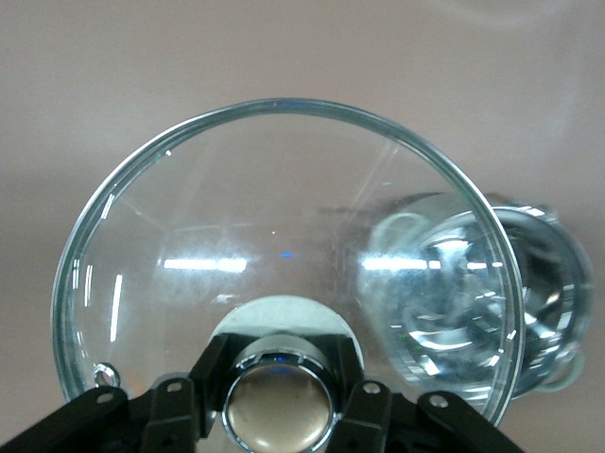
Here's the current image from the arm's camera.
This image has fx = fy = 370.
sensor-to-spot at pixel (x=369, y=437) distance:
8.6 centimetres
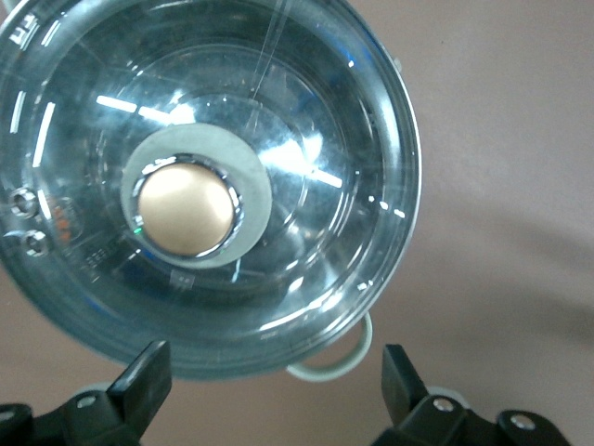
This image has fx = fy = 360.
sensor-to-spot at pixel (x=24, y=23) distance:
17.1 centimetres
